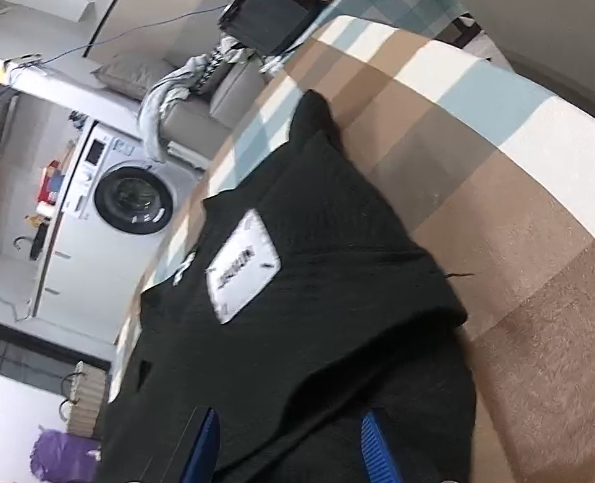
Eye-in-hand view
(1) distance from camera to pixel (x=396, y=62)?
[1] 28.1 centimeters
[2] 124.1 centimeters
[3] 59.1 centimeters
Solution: 1
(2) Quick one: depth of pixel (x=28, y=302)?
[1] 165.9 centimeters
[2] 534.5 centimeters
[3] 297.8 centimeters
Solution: 3
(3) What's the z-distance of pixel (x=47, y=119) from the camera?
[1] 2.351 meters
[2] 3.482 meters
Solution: 1
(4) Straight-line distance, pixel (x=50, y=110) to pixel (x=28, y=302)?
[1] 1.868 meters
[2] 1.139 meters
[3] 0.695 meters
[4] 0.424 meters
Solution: 1
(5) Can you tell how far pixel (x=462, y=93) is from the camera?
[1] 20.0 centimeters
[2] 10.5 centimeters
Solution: 1
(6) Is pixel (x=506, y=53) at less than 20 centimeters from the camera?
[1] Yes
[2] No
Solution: 2
